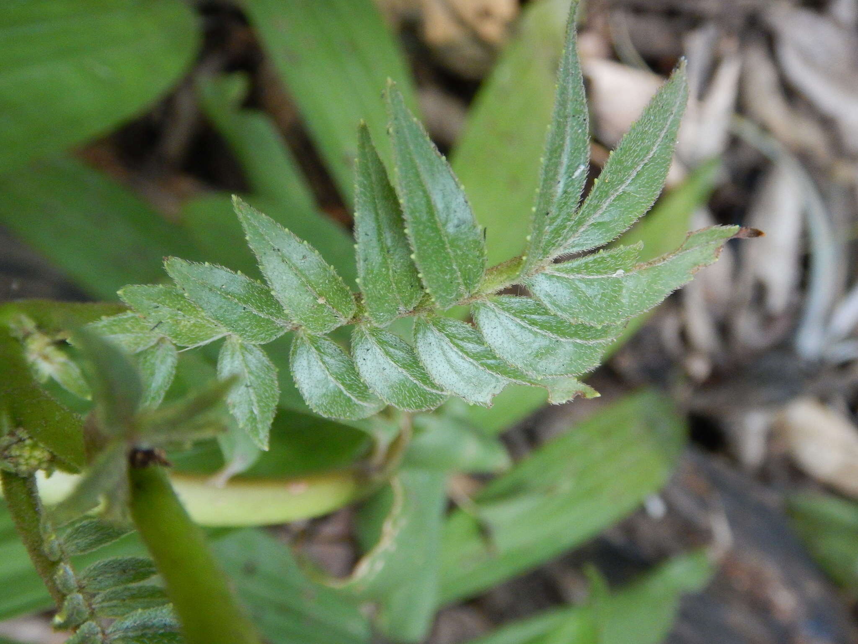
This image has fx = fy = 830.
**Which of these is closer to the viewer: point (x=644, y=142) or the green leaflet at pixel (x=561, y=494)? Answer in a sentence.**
In the depth comparison of point (x=644, y=142) and the green leaflet at pixel (x=561, y=494), the closer one is point (x=644, y=142).

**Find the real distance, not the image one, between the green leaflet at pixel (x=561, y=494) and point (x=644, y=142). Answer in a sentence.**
The 3D distance between the green leaflet at pixel (x=561, y=494) and point (x=644, y=142) comes to 3.7 in.

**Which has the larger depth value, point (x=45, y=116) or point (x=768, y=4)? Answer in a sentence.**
Between point (x=768, y=4) and point (x=45, y=116), the one that lies farther from the camera is point (x=768, y=4).

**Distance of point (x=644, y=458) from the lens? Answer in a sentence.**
Relative to the camera, point (x=644, y=458) sits at a depth of 5.9 in.

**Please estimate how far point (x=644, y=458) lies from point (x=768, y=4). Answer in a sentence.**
Point (x=644, y=458) and point (x=768, y=4) sit about 3.8 in from each other.

